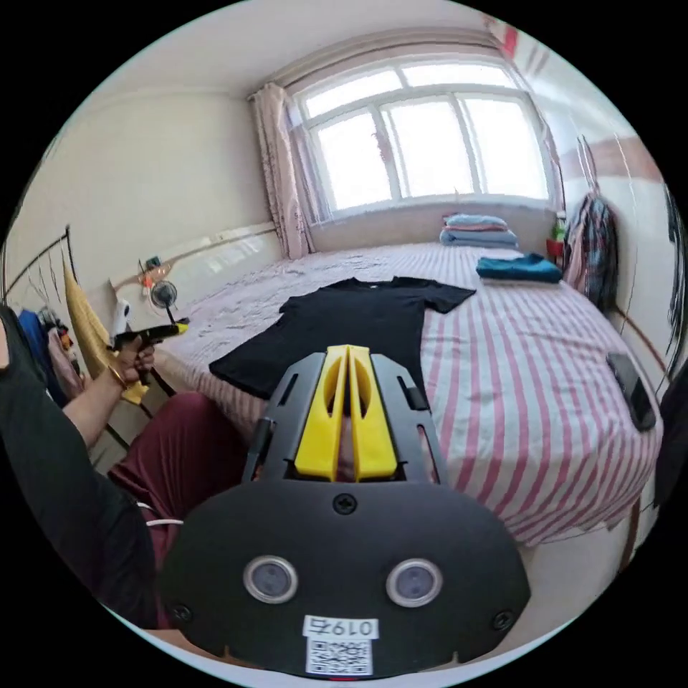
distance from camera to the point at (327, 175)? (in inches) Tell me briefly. 88.0 inches, roughly.
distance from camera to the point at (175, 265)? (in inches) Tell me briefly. 55.4 inches, roughly.
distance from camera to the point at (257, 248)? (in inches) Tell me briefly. 88.3 inches, roughly.
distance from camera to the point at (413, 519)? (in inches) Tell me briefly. 1.6 inches, roughly.
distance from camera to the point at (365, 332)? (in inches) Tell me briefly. 22.2 inches, roughly.
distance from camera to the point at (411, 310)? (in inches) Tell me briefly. 24.0 inches, roughly.
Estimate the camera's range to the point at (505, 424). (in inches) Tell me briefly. Depth: 9.5 inches.
